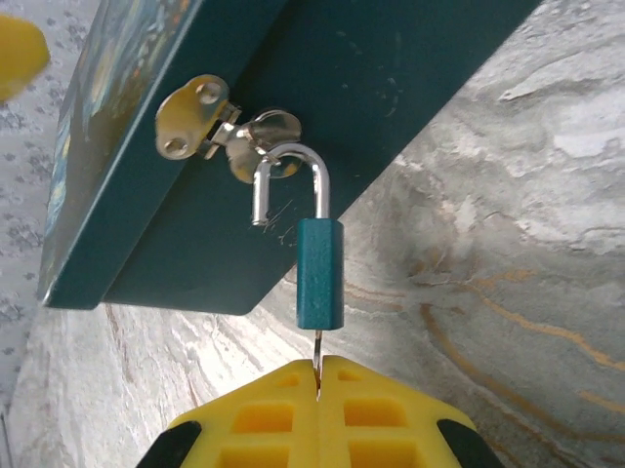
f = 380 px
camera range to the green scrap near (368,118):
green scrap not found
the brass hasp distance from lens:
8.6 cm
marbled desk in frame:
yes
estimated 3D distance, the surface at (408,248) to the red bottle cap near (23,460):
no red bottle cap in this image
